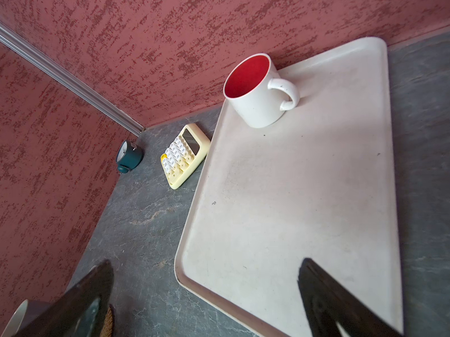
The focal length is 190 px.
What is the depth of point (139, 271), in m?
0.391
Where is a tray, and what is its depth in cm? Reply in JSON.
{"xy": [295, 195], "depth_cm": 24.9}
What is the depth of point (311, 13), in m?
0.271
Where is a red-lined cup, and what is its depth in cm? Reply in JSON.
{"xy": [261, 95], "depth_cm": 27.9}
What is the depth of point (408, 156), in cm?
19.4
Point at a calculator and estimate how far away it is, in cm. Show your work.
Location: (186, 151)
Edge pixels: (165, 176), (202, 132)
Span in the image = √((202 - 165)² + (176 - 132)²) = 57 px
Actual span ≈ 12.6 cm
Depth = focal length · actual span / span in the image = 190 · 12.6 / 57 = 42.0 cm
